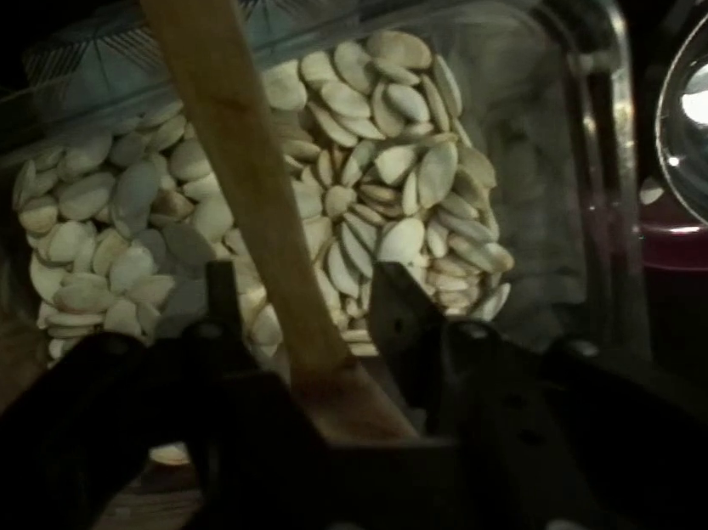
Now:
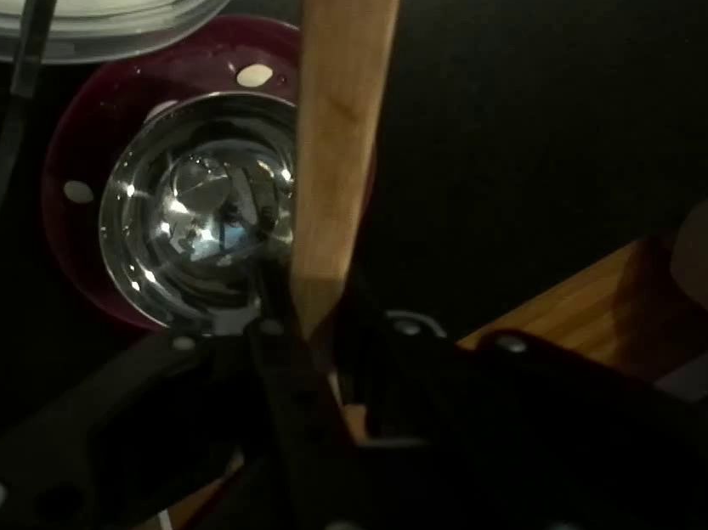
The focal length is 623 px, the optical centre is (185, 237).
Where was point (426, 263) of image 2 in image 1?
out of view
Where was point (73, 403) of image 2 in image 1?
on the gripper
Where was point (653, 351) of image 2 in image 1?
out of view
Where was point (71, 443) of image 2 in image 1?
on the gripper
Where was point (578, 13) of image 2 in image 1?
out of view
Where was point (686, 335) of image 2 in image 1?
out of view
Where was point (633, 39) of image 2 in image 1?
out of view
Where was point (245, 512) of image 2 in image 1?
on the gripper
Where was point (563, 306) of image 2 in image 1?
out of view
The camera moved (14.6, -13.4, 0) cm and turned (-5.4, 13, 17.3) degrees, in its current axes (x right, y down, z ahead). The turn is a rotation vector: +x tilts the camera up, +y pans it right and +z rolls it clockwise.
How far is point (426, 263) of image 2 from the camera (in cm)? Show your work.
Match in image 1: out of view, so can't triangulate
Depth ≈ 42.3 cm
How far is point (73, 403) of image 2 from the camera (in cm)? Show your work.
Match in image 1: it moves with the camera, so can't triangulate
Depth ≈ 10.2 cm
